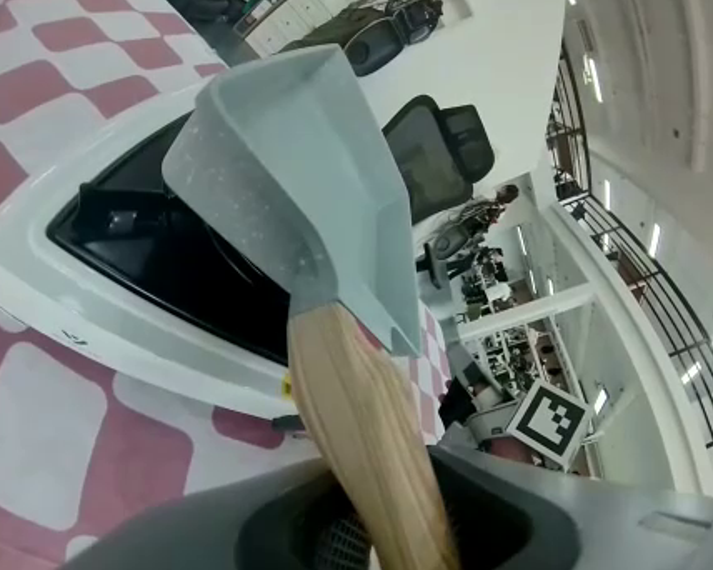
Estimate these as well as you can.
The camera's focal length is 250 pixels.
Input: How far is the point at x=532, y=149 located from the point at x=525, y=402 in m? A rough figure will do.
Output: 3.9
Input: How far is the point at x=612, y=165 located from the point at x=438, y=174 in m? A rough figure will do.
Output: 7.5
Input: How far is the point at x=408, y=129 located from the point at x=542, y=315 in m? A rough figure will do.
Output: 3.8
